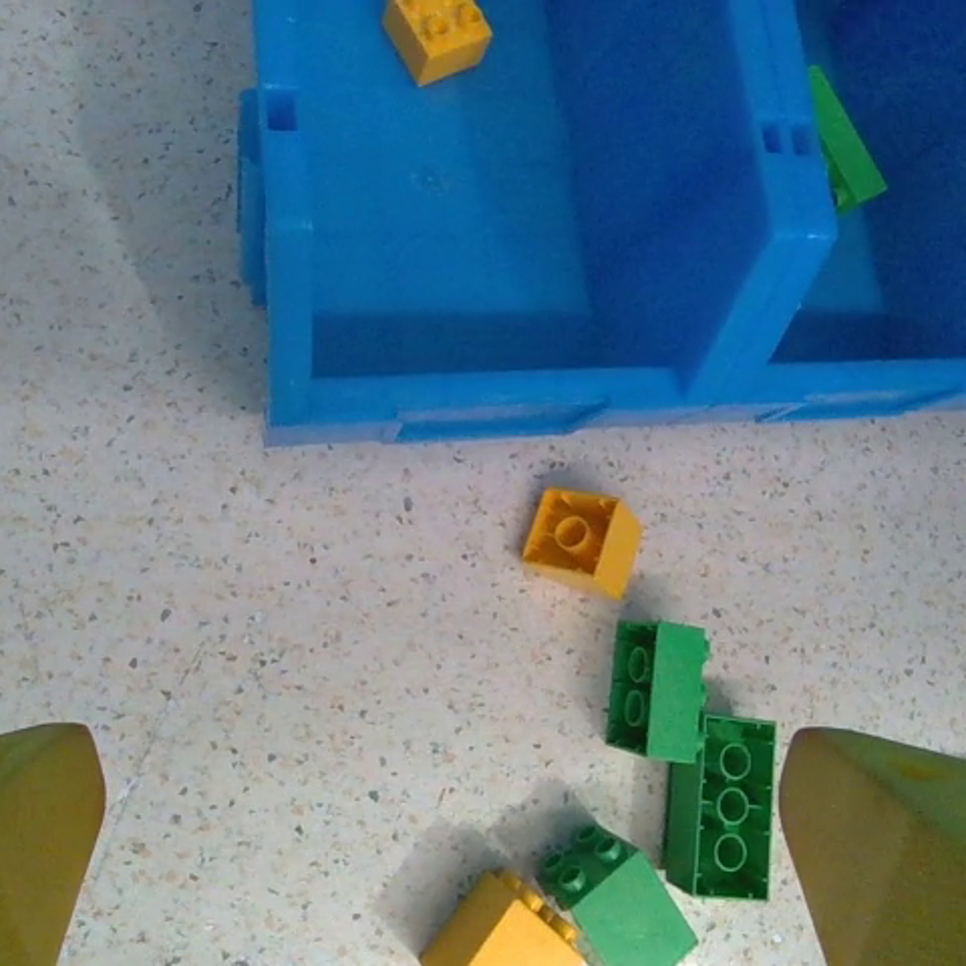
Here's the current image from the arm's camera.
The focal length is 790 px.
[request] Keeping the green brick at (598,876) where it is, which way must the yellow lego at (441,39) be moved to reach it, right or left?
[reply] Right
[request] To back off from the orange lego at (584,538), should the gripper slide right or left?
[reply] Left
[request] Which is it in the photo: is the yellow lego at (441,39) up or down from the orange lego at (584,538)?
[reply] Up
